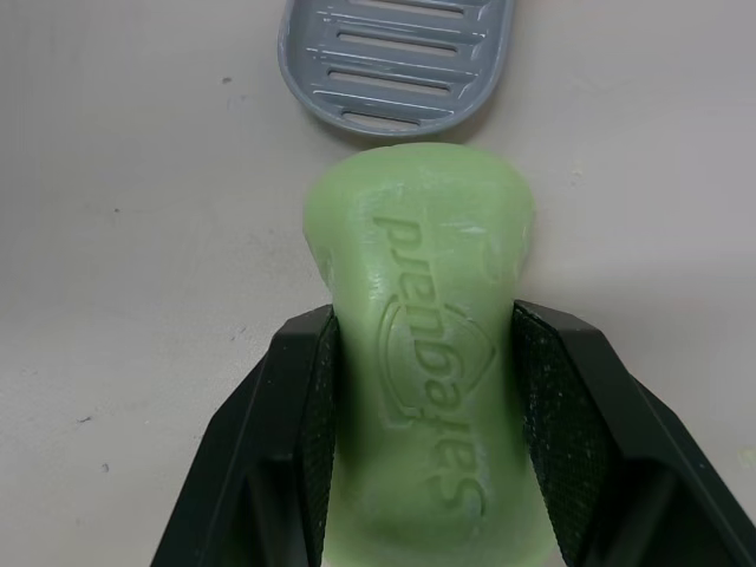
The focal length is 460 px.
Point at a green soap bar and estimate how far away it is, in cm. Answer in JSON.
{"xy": [416, 227], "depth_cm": 8.7}
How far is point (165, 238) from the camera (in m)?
0.116
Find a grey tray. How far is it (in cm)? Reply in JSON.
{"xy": [382, 67], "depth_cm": 11.7}
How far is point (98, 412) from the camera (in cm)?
10.8
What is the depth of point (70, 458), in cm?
10.6
